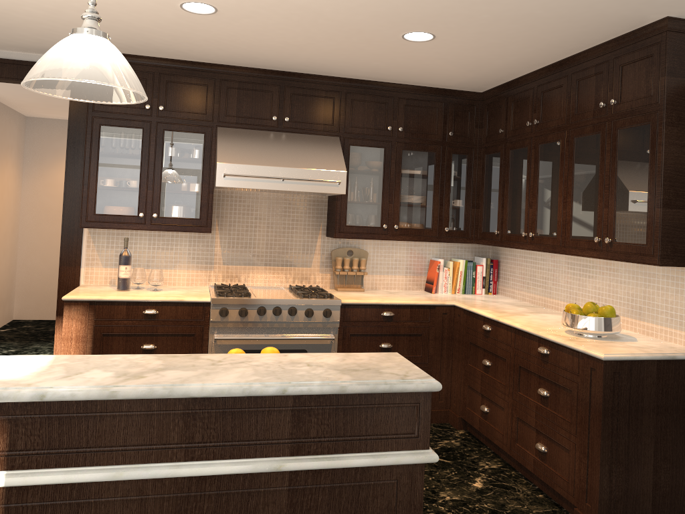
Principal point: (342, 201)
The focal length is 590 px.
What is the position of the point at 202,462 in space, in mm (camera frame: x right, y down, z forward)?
(-332, 620, 1400)

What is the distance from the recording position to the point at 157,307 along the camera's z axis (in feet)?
13.0

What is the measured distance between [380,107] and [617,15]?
6.69ft

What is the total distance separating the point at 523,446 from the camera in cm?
351

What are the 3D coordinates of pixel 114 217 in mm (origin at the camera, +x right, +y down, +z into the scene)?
(-1617, 118, 4193)

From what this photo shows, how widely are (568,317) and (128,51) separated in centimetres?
335

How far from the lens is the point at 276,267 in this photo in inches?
188

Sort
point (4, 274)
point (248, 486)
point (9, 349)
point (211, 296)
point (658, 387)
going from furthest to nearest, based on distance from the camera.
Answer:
point (4, 274)
point (9, 349)
point (211, 296)
point (658, 387)
point (248, 486)

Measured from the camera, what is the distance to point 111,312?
3894 millimetres

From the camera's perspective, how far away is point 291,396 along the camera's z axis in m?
1.46

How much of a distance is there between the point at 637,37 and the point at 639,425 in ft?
6.58

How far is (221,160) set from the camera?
13.5 feet

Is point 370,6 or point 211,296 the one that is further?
point 211,296

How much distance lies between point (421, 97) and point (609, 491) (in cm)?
302

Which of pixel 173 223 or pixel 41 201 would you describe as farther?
pixel 41 201

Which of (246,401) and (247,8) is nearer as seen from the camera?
(246,401)

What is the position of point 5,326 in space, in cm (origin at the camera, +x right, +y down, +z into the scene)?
(-401, 150, 704)

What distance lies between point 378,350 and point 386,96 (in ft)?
6.44

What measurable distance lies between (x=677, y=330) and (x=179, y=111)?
3.48 m

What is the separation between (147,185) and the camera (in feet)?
14.0

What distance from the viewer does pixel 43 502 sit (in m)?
1.32

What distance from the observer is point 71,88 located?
67.7 inches

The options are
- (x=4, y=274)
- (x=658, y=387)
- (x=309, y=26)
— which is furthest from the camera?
(x=4, y=274)
